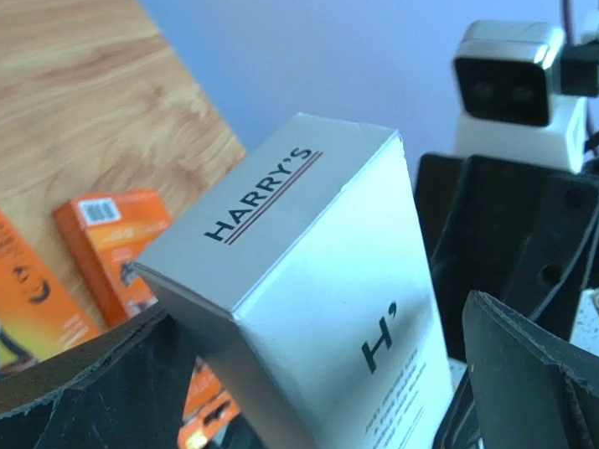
- which way does the narrow orange BIC blister pack located at (111, 224) need to move to get to the box located at (286, 271)? left or right?
Options: left | right
- right
- If the box located at (286, 271) is the reference, is the narrow orange BIC blister pack located at (111, 224) closer to the camera or farther away?
Options: closer | farther
- farther
